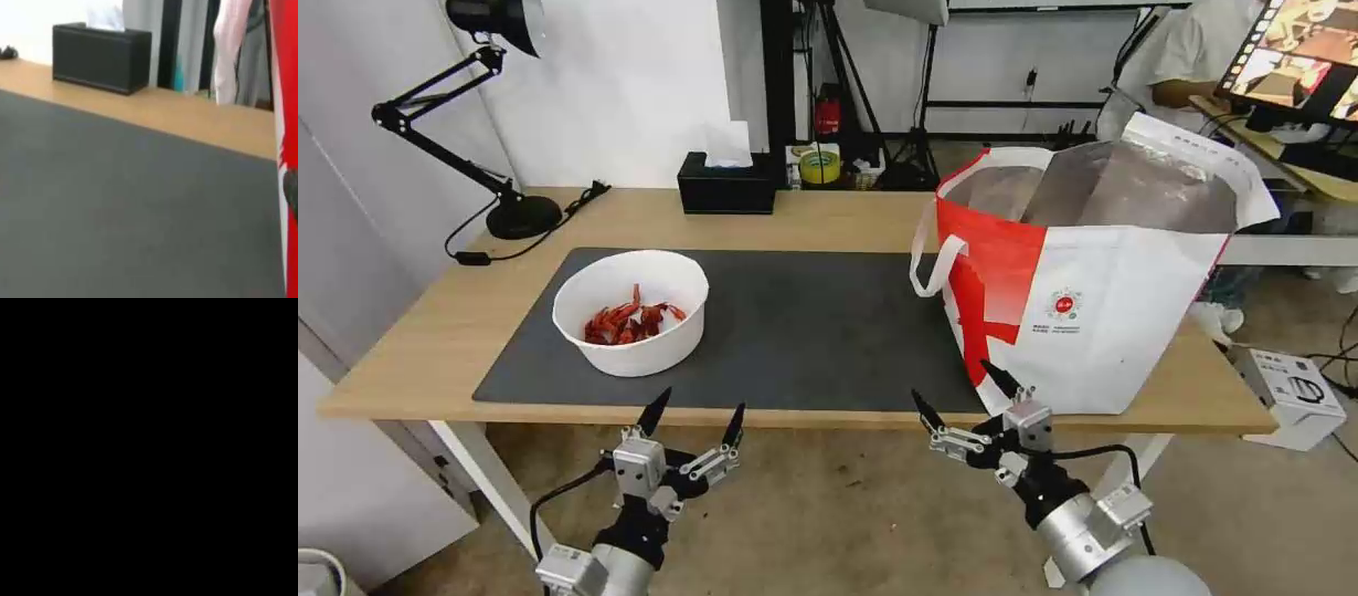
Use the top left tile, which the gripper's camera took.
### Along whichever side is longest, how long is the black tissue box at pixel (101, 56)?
22.7 cm.

